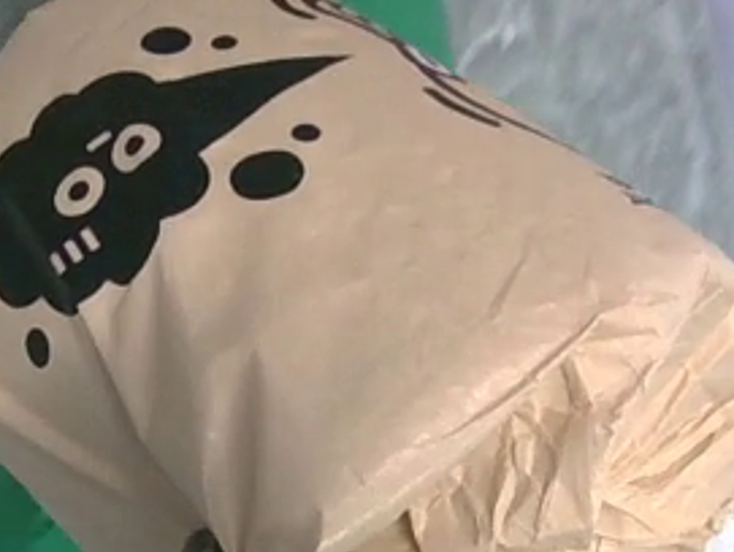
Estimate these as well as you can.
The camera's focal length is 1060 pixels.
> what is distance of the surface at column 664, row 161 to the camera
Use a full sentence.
The surface at column 664, row 161 appears at a camera distance of 67.1cm.
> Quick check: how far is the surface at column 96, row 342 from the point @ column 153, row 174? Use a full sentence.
The distance of the surface at column 96, row 342 from the point @ column 153, row 174 is about 2.5cm.
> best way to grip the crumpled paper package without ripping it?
Gently, with a wide grip
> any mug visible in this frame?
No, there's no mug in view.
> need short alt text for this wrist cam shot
Wrinkled tan paper package with black cartoon print
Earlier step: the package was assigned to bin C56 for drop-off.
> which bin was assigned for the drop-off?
It was assigned to bin C56.
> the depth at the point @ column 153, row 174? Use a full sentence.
The depth of the point @ column 153, row 174 is 15.0cm.
